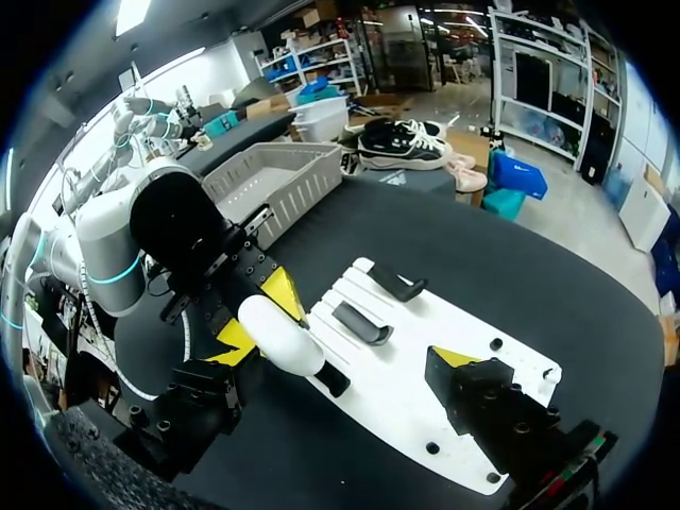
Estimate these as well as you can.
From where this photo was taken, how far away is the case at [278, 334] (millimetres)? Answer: 101 millimetres
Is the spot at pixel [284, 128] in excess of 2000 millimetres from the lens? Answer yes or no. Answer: no
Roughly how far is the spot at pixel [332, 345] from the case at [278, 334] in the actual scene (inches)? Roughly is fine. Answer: 6 inches
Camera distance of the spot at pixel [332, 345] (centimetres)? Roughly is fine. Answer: 23 centimetres
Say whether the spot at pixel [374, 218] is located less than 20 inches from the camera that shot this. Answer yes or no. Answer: yes
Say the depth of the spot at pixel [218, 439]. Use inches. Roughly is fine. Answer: 7 inches
